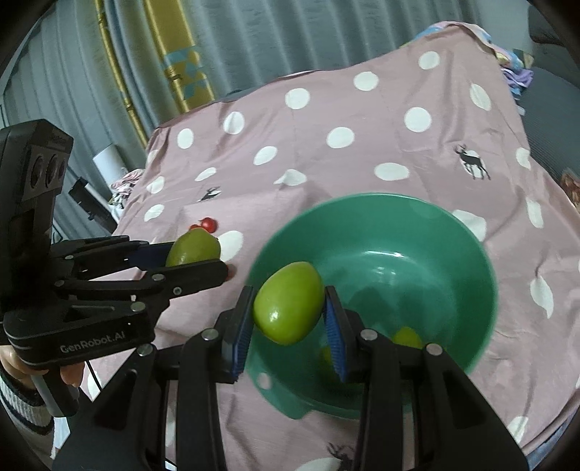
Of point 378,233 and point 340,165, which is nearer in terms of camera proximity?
point 378,233

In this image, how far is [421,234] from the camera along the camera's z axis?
205 millimetres

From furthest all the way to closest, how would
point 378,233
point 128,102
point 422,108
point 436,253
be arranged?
point 128,102 > point 422,108 > point 378,233 > point 436,253

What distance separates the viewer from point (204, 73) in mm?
811

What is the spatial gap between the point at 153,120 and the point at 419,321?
49.49 inches

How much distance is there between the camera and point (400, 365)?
2.41 inches

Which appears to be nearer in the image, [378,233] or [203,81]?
[378,233]

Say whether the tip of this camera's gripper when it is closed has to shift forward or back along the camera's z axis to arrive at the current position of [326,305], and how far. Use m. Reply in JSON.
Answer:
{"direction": "back", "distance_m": 0.026}

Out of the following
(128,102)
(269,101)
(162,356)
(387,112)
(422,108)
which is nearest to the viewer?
(162,356)

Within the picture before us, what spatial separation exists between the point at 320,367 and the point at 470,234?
174 millimetres

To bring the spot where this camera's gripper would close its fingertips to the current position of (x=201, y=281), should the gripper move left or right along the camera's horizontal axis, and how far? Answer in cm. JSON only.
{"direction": "left", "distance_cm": 5.4}

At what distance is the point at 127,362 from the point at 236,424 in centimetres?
15.6

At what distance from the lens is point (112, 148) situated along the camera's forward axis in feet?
2.931

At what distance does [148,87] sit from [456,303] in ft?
4.329

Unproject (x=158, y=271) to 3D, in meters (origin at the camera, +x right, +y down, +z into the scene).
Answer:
(-0.071, 0.019, 0.103)

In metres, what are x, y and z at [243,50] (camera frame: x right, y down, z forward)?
(-0.219, -0.846, 0.727)

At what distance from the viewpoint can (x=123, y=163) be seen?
1005 mm

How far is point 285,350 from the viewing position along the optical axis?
169 millimetres

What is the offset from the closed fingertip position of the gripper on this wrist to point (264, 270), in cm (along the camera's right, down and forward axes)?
(-2.6, -0.6, 6.9)

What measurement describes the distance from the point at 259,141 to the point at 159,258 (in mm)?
526

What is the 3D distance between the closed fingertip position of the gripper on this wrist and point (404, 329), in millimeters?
104

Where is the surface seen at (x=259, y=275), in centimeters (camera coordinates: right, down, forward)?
(-2.8, 3.5, 19.4)

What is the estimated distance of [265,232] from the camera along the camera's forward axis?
33.4 centimetres

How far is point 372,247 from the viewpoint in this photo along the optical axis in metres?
0.245

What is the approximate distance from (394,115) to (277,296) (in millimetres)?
531

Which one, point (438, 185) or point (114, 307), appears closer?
point (114, 307)

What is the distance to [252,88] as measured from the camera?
1.946ft
